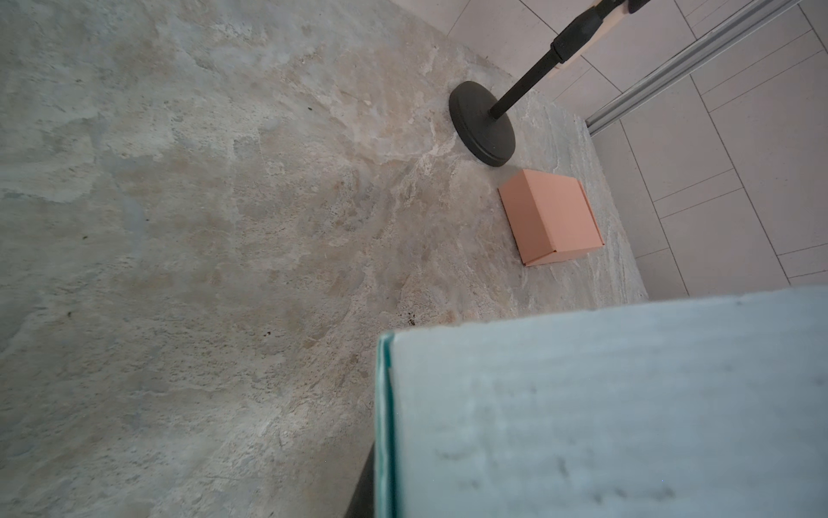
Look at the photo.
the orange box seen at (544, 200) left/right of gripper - Right
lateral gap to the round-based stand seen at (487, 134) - Right 12.0 centimetres
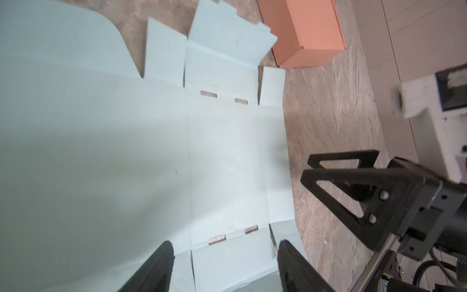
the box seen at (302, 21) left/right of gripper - Right
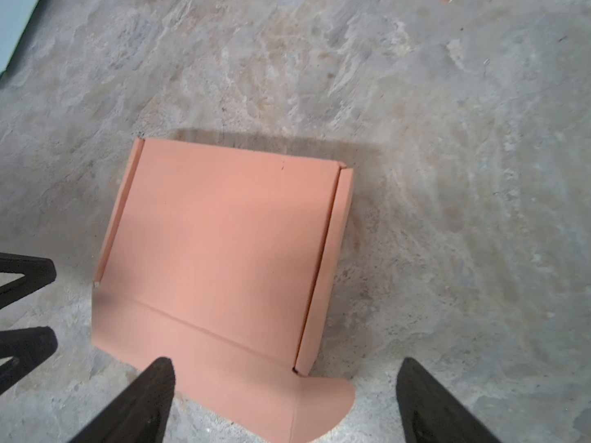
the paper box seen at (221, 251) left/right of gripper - Left
